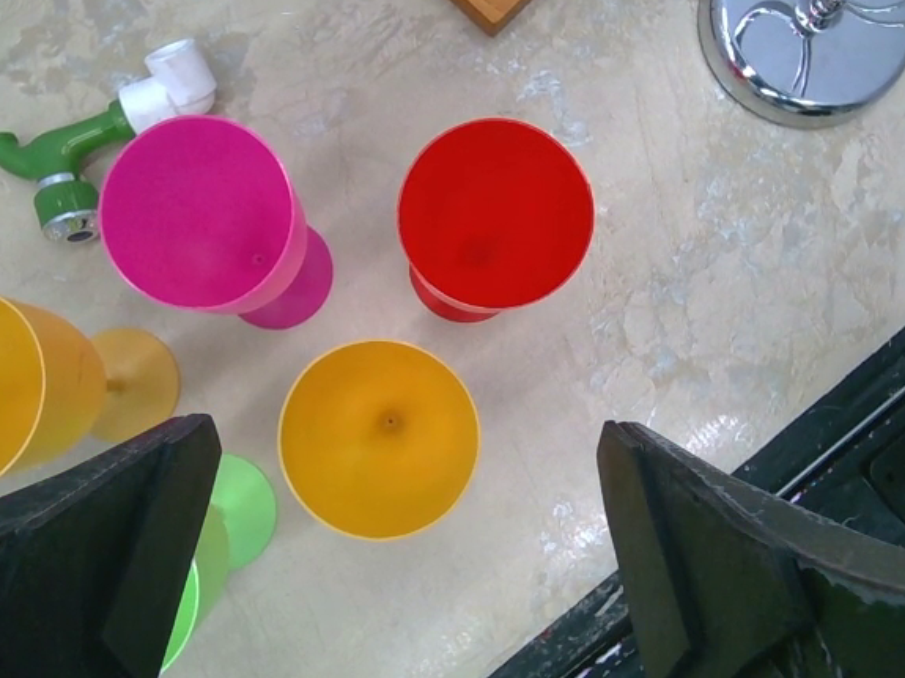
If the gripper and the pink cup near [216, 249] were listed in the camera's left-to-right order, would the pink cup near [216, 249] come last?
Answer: No
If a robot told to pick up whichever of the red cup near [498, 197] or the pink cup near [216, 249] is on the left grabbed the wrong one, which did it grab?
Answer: The red cup
